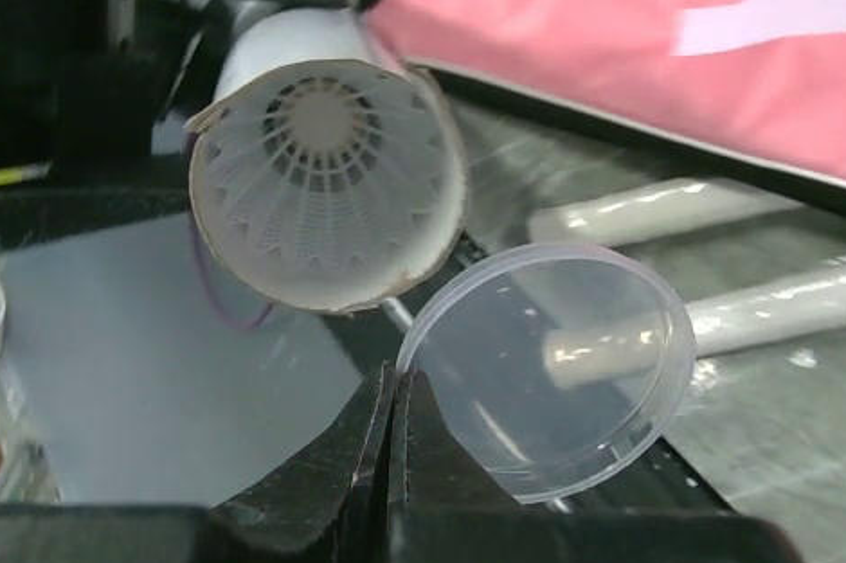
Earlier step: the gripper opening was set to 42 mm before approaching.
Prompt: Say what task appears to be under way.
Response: The gripper seems to be taking the lid off a shuttlecock tube or putting it back on.

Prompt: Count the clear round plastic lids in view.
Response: There is one clear round plastic lid.

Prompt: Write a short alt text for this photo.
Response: Gripper at a clear lid beside an open shuttlecock tube

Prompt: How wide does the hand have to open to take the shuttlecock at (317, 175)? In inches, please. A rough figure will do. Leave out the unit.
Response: 3

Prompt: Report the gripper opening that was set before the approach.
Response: 42 mm

